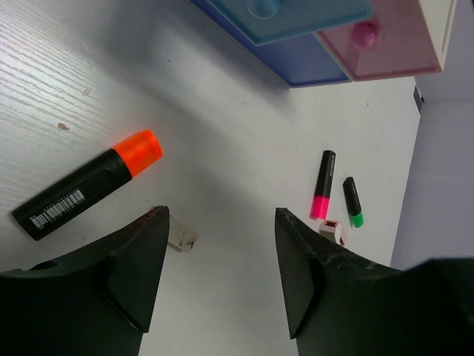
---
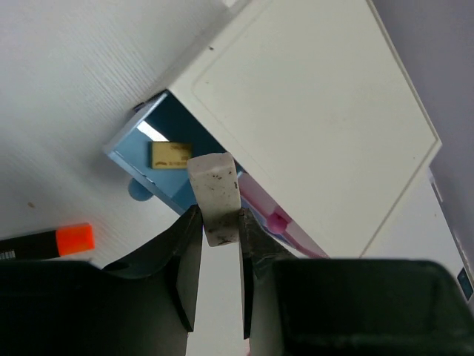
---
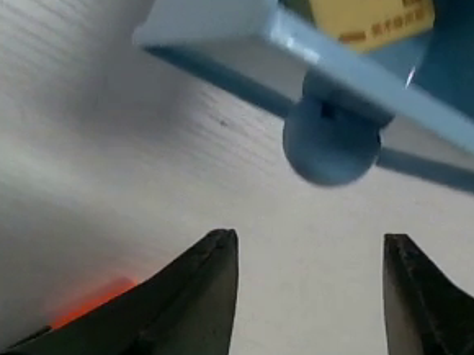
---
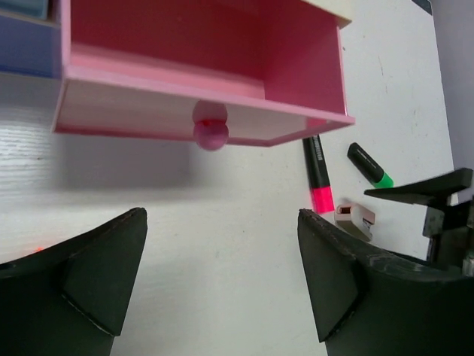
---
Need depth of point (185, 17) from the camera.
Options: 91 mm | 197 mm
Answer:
197 mm
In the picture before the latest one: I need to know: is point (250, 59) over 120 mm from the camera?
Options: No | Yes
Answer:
No
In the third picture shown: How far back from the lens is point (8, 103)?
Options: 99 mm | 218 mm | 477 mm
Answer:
218 mm
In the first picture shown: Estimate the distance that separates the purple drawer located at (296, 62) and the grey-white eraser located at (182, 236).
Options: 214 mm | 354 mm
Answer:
214 mm
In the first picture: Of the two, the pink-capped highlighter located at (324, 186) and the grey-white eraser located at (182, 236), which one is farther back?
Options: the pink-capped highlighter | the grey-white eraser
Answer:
the pink-capped highlighter
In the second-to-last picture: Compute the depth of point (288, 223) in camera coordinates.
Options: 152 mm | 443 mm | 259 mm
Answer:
259 mm
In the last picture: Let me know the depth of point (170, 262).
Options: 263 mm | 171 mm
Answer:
263 mm
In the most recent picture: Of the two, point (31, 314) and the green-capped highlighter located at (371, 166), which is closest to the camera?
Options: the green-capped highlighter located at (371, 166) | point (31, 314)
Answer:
point (31, 314)
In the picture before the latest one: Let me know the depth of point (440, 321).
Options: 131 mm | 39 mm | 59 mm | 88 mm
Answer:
88 mm
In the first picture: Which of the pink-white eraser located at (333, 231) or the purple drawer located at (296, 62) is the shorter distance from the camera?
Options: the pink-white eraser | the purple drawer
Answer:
the purple drawer
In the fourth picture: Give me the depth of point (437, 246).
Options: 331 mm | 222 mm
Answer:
331 mm
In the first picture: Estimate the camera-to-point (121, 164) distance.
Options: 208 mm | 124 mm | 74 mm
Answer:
208 mm
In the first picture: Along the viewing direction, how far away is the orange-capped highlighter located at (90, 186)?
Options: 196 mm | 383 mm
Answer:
196 mm
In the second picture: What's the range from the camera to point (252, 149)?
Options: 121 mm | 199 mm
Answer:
199 mm
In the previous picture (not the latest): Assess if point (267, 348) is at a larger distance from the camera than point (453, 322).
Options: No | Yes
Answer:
Yes
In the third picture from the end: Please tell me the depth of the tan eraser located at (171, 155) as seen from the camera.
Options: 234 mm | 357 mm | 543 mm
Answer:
234 mm
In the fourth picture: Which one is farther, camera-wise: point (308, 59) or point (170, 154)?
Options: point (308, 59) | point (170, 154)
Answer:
point (170, 154)
